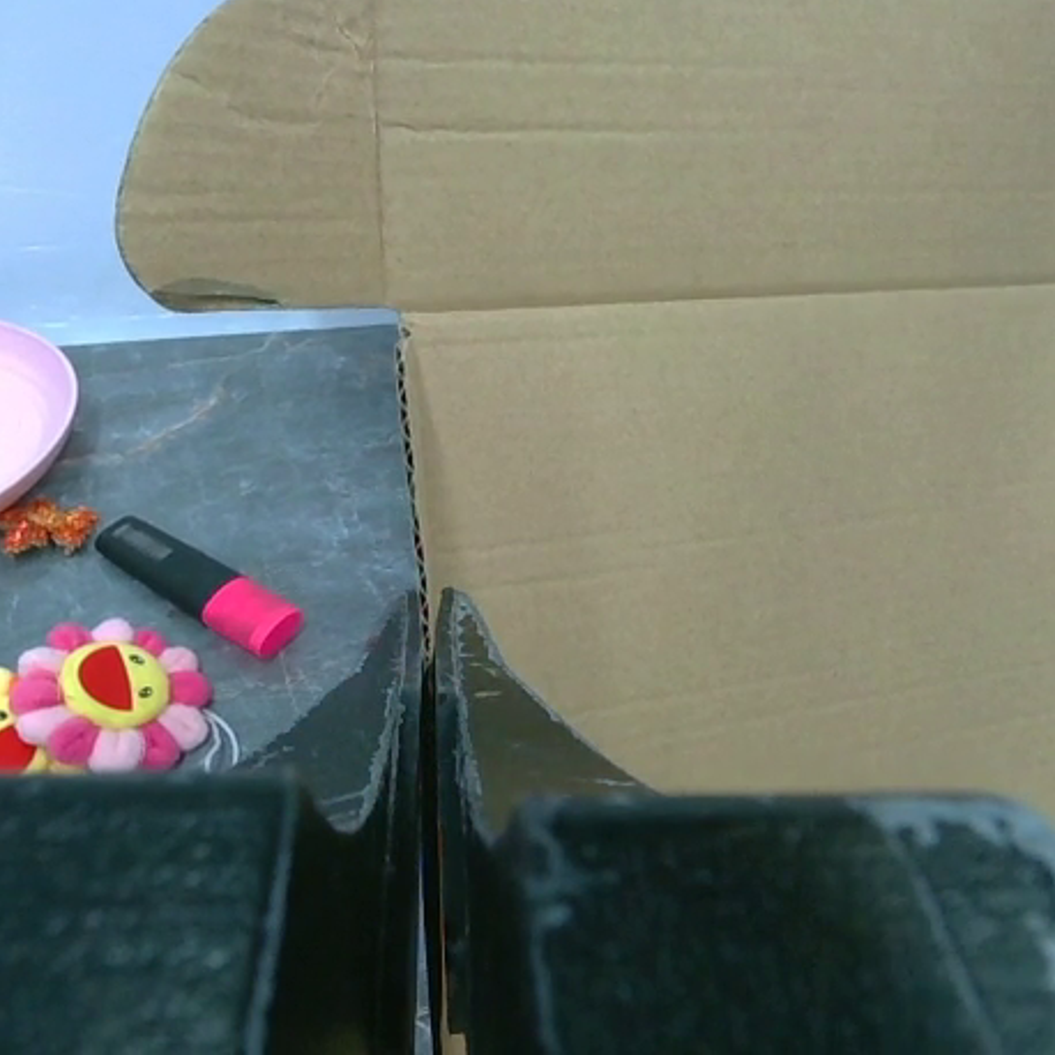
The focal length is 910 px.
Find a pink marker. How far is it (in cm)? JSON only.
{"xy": [206, 588], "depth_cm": 37.5}
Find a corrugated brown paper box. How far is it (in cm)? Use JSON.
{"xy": [772, 270], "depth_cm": 17.6}
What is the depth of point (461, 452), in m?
0.17
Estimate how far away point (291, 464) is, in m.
0.46
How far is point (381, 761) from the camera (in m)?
0.08
